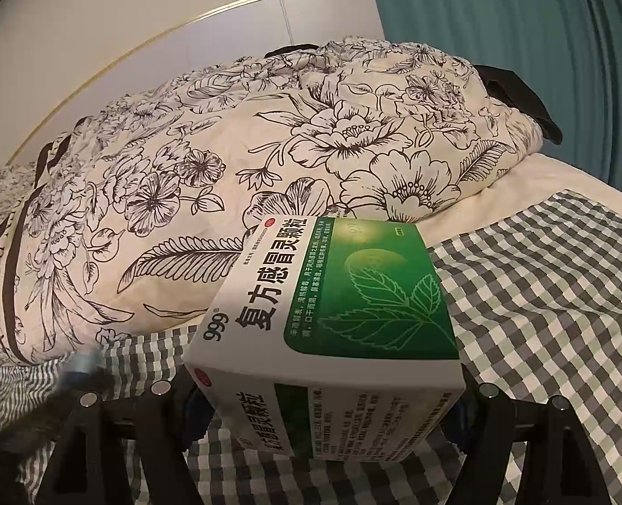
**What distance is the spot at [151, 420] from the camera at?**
2.3 inches.

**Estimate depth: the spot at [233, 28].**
27.5 inches.

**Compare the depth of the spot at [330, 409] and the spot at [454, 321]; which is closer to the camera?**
The spot at [330, 409].

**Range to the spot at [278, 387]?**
2.6 inches.

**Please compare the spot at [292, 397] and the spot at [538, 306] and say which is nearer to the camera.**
The spot at [292, 397].

